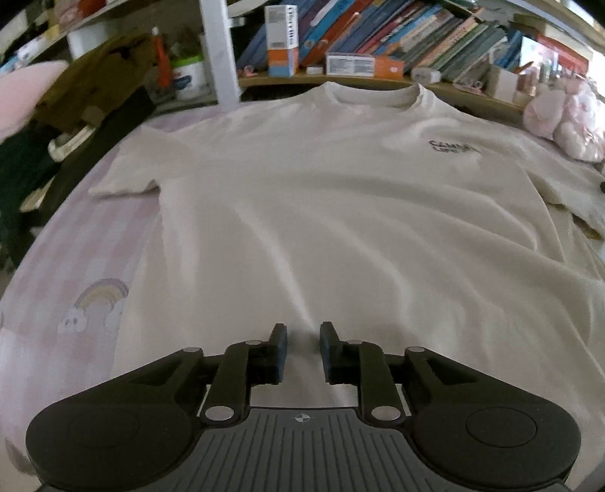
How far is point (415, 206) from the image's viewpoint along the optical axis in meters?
0.24

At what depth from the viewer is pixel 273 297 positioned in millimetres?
183

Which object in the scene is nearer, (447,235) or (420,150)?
(447,235)

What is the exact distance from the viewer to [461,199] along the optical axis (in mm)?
245

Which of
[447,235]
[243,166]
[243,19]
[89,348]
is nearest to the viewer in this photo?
[89,348]

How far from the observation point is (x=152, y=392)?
6.1 cm

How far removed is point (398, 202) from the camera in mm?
248

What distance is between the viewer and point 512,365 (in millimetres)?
140

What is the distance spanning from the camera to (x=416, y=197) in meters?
0.25

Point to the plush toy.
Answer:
(569, 121)

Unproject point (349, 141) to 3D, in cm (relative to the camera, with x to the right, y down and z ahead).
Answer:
(5.6, -12.4, 32.4)

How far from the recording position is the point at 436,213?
9.26 inches

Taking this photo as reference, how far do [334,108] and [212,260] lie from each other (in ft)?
1.01

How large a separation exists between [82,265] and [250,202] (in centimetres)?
17.8

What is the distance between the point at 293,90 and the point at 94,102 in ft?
1.20

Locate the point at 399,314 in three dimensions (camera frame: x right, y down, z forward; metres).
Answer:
(0.062, 0.043, 0.173)

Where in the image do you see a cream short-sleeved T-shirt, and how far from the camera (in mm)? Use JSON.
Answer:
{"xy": [322, 208], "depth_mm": 244}

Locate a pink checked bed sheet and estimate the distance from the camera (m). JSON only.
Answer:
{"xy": [75, 265], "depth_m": 0.217}

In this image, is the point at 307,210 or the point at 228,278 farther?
the point at 307,210

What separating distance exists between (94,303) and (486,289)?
12.29 inches
